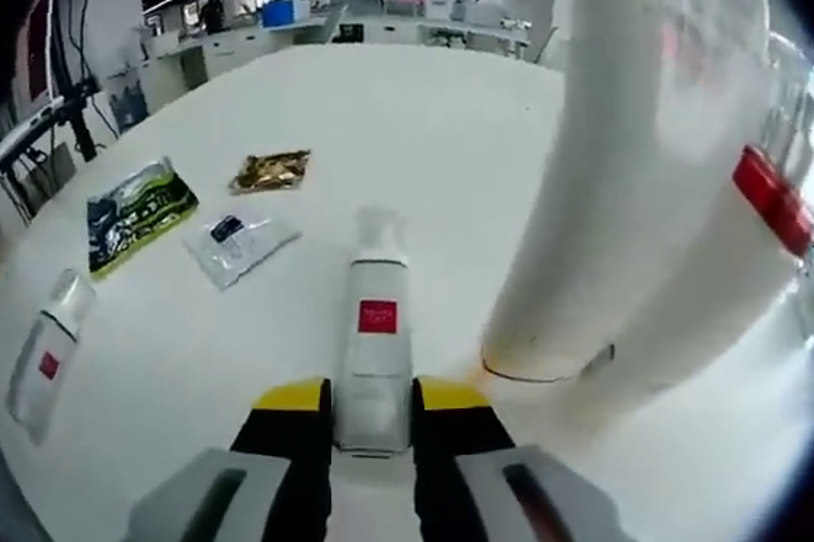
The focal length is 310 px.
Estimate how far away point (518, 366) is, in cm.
8.8
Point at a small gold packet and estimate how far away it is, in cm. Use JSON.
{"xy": [276, 172], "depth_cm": 24.8}
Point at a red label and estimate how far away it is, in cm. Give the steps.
Position in the image: (375, 314)
Edge pixels: (360, 316), (396, 318)
Apparent size = sqrt((396 - 360)**2 + (318 - 316)**2) = 36 px
Real size ~ 1.4 cm
Depth = focal length * real size / apparent size = 310 * 1.4 / 36 = 12.1 cm
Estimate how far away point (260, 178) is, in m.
0.24
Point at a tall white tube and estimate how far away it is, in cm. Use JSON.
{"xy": [625, 223], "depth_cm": 4.3}
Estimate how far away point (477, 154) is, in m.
0.27
